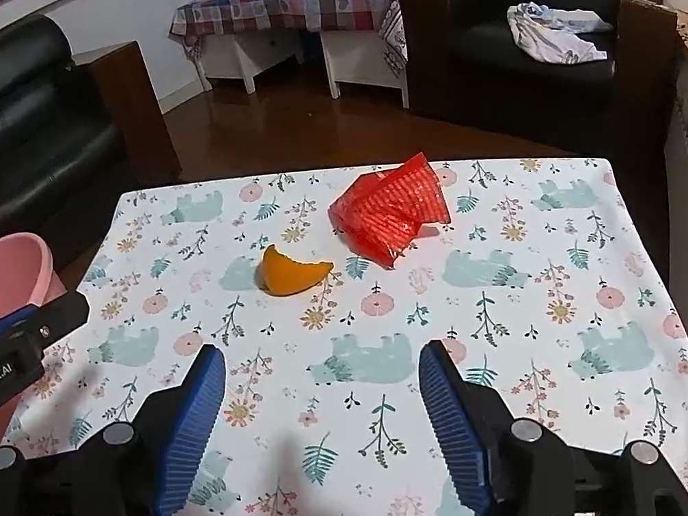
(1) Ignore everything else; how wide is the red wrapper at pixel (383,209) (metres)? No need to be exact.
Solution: 0.09 m
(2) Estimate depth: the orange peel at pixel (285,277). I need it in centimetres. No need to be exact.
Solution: 30 cm
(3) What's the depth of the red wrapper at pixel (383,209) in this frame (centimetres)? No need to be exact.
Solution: 31 cm
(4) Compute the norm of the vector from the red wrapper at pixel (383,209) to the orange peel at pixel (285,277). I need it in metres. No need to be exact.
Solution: 0.09 m
